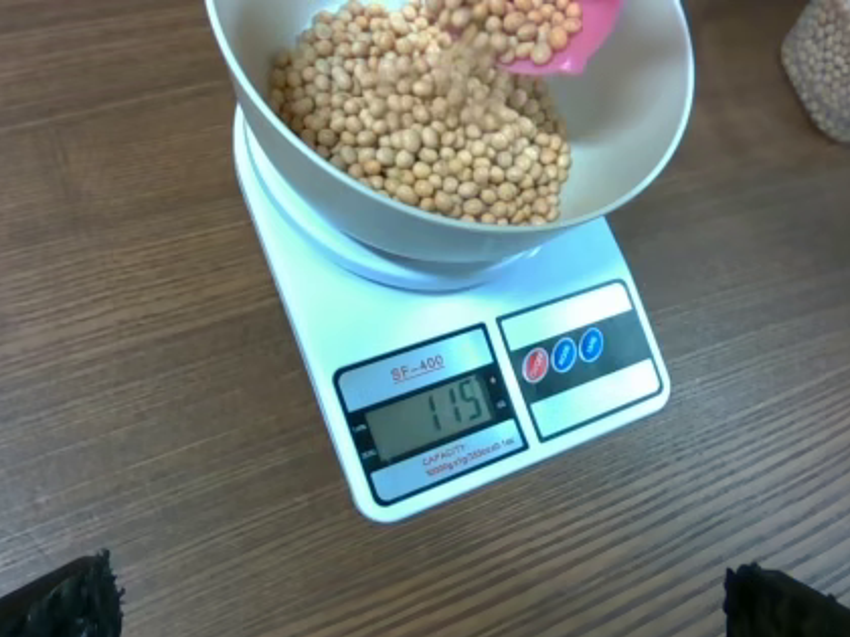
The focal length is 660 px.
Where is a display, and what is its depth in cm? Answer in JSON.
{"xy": [411, 423], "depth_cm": 25.5}
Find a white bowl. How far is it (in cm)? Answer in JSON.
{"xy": [624, 104], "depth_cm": 25.3}
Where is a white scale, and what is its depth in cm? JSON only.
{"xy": [484, 362], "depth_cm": 26.8}
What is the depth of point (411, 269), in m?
0.250
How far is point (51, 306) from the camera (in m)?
0.252
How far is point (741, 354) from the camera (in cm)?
32.7
